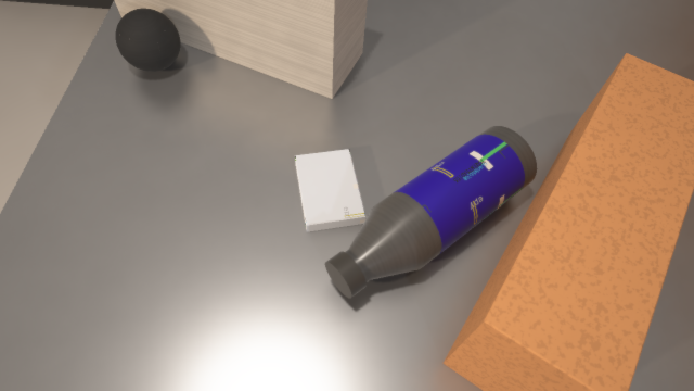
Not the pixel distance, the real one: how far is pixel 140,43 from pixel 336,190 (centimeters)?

22 cm

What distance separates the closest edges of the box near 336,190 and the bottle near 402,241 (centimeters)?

1 cm

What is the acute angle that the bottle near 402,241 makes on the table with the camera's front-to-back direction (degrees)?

47 degrees

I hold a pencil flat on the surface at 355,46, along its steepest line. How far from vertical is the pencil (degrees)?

0 degrees

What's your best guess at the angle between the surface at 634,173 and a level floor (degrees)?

0 degrees

